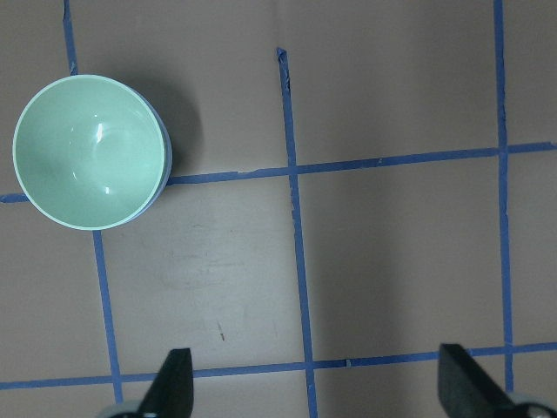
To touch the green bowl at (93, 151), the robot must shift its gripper 0.23 m left, 0.09 m up and 0.31 m forward.
